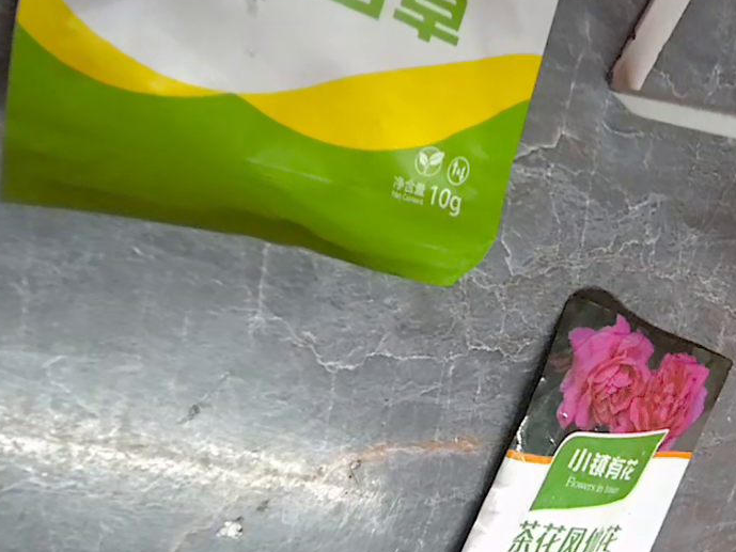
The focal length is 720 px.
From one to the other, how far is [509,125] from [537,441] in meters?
0.101

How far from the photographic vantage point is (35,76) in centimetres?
14.9

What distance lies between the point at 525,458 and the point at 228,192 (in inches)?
5.16

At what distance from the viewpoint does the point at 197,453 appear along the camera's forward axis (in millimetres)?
194

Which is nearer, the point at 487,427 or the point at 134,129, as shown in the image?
the point at 134,129

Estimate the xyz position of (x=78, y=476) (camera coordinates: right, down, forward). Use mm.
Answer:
(-68, 46, 183)

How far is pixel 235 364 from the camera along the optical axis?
0.190 m

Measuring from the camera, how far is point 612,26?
205 mm

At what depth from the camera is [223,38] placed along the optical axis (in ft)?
0.527

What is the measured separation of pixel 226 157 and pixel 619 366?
0.483 feet

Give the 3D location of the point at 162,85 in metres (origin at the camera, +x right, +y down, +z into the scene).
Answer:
(-0.040, -0.035, 0.160)

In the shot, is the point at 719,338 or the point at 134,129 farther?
the point at 719,338

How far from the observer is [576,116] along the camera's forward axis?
210 mm

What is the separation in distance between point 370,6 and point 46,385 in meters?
0.108

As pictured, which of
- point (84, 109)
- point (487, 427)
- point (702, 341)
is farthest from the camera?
point (702, 341)

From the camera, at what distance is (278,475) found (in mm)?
205

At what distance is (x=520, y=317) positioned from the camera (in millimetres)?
225

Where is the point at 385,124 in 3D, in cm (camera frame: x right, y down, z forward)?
(0.6, -3.4, 18.0)

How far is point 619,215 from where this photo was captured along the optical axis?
0.750 ft

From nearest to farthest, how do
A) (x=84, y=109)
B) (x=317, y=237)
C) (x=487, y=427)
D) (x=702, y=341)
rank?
(x=84, y=109)
(x=317, y=237)
(x=487, y=427)
(x=702, y=341)

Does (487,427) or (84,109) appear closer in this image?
(84,109)

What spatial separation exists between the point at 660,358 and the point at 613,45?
0.106 metres

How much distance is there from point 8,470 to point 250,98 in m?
0.097
